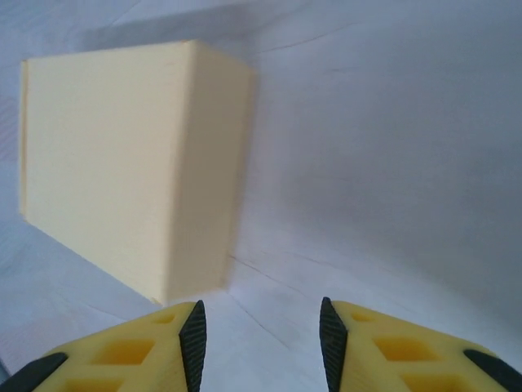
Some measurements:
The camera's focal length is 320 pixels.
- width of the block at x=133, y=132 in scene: 3.9 in
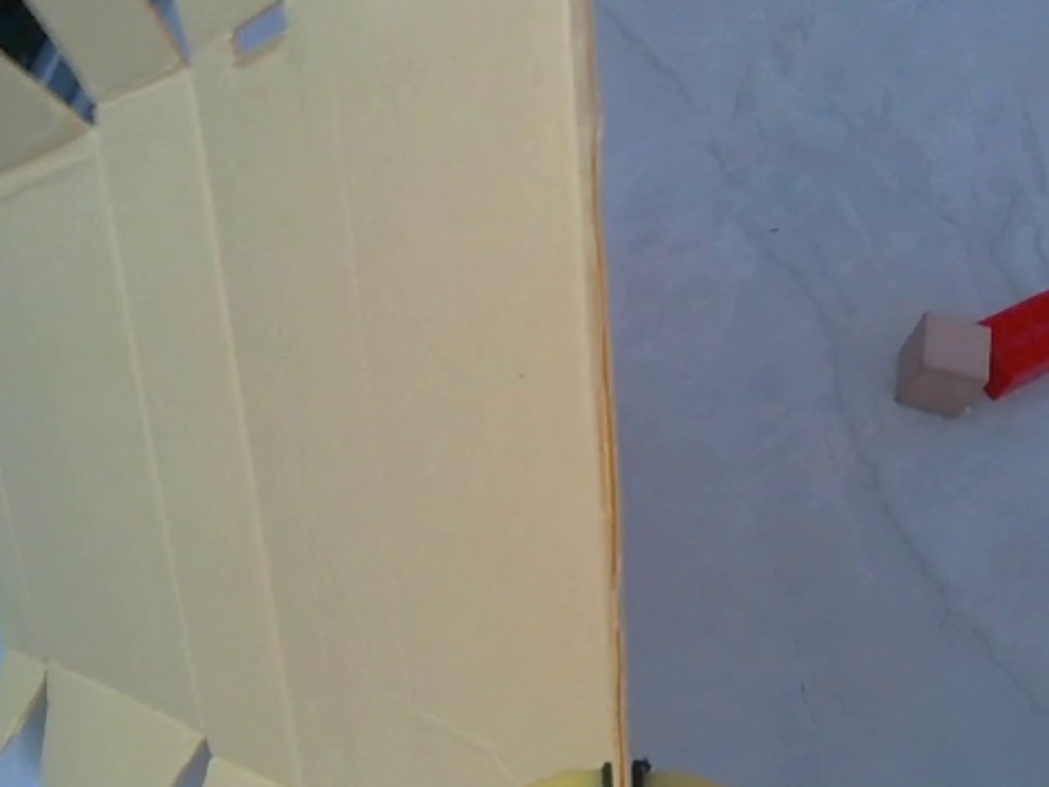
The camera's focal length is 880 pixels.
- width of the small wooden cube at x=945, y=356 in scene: 1.6 in
